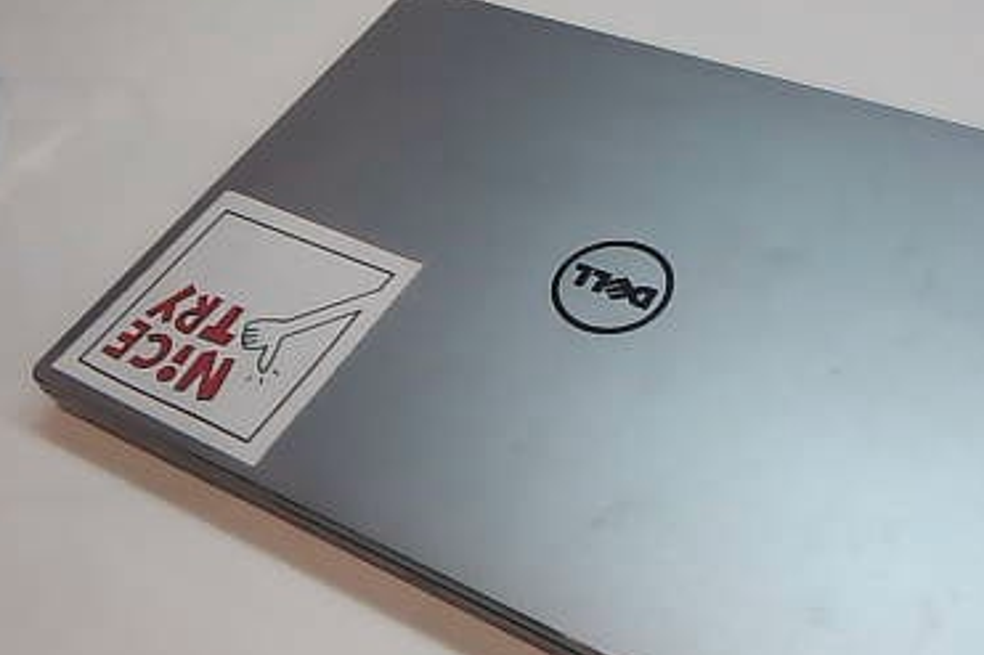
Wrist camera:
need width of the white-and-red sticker around 3.5 in
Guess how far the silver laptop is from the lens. around 14.4 in
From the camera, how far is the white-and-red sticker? around 15.8 in
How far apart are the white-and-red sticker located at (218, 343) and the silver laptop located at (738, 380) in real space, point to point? around 6.8 in
